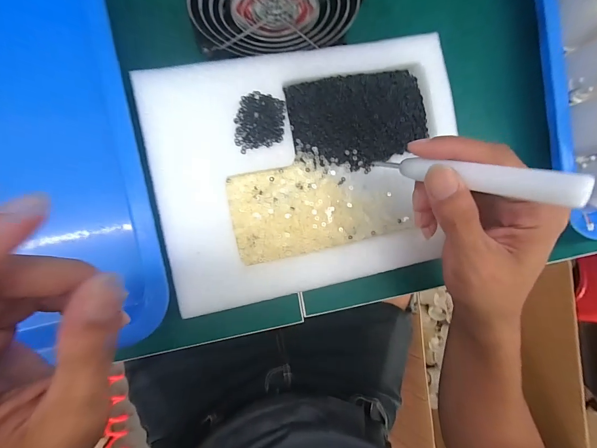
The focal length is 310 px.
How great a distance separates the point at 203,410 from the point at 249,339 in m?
0.10

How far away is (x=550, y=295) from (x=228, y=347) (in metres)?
0.73

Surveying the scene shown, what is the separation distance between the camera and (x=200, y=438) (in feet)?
1.27

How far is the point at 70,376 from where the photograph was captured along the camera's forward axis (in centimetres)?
12.2

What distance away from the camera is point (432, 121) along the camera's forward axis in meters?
0.26

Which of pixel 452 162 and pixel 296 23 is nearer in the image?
pixel 452 162

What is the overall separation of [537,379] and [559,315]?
185mm

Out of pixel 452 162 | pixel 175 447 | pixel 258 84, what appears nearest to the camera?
pixel 452 162

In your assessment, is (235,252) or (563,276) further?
(563,276)

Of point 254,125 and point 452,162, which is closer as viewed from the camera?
point 452,162

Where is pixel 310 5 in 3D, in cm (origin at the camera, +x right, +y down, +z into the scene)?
(0.8, -15.0, 21.1)

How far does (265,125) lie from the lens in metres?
0.23

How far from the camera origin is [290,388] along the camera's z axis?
1.359 feet

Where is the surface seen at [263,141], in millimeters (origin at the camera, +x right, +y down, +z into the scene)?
(-27, -64, 235)

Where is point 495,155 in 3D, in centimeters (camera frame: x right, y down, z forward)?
(11.2, -3.9, 17.5)

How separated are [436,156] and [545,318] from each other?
0.77 metres

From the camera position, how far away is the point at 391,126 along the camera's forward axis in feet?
0.84

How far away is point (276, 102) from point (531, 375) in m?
0.92

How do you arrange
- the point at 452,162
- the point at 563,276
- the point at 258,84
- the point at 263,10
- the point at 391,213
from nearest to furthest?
1. the point at 452,162
2. the point at 263,10
3. the point at 258,84
4. the point at 391,213
5. the point at 563,276

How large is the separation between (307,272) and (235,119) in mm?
130

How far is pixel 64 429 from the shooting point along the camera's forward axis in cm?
12.4

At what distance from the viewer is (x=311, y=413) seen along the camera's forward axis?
1.252 feet

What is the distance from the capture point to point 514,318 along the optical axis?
21.6 centimetres
